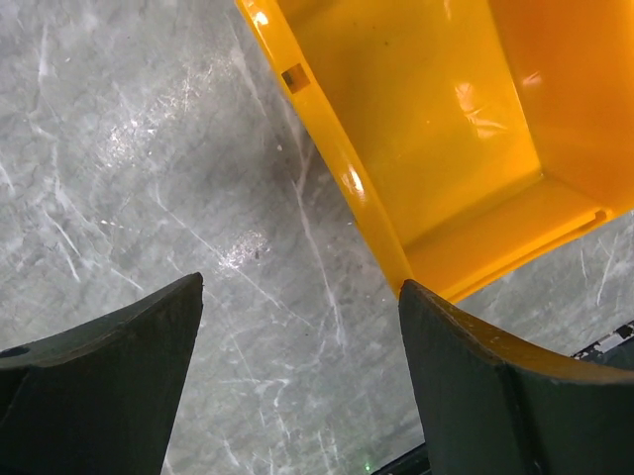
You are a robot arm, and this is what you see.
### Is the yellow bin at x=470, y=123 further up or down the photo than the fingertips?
In the photo, the yellow bin at x=470, y=123 appears further up.

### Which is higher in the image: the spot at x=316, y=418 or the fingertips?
The fingertips are higher in the image.

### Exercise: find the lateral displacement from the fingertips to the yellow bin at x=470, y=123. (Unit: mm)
About 88 mm to the right.

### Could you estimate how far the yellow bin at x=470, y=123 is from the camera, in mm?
Roughly 209 mm from the viewpoint.

